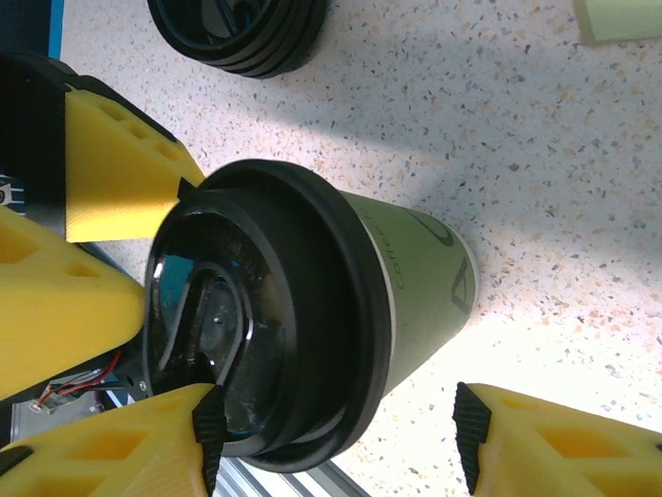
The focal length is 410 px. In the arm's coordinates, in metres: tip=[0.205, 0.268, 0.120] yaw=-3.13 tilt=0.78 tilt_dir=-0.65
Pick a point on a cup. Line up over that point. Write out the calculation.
Cup: pixel (414, 280)
Going straight down, the gripper lands at: (338, 403)
Offset right in the picture ≈ 0.002 m
Offset up in the picture ≈ 0.026 m
Picture right, in the arm's axes = (cos(yaw), sin(yaw)) = (cos(-3.13), sin(-3.13)) = (-1.000, -0.012)
Picture up, in the arm's axes = (-sin(yaw), cos(yaw)) = (0.012, -1.000)
Move = offset right * picture right + offset up * picture up = 0.002 * (-1.000, -0.012) + 0.026 * (0.012, -1.000) = (-0.002, -0.026) m
Goal = tip + move = (0.205, 0.268) + (-0.002, -0.026) = (0.203, 0.242) m
Distance to move = sqrt((-0.002)^2 + (-0.026)^2) = 0.026 m
Lined up already (within 0.02 m)? 0.026 >= 0.02, so no
